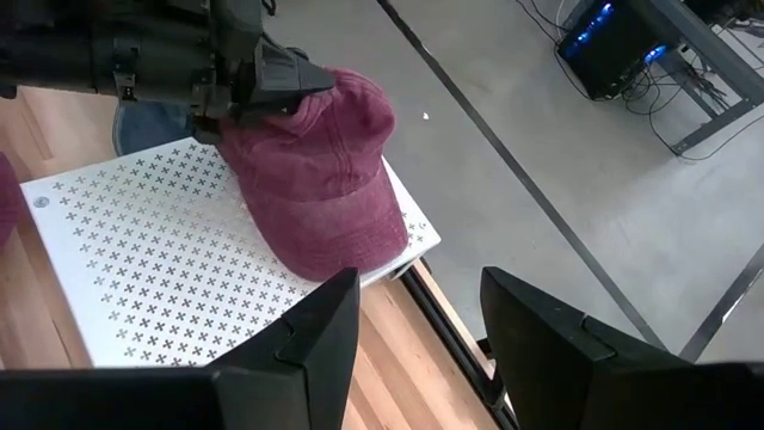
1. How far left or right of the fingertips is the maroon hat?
74 millimetres to the left
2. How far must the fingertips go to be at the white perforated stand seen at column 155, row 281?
295 millimetres
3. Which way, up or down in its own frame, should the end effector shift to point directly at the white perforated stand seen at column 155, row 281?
down
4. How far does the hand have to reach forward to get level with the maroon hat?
239 millimetres
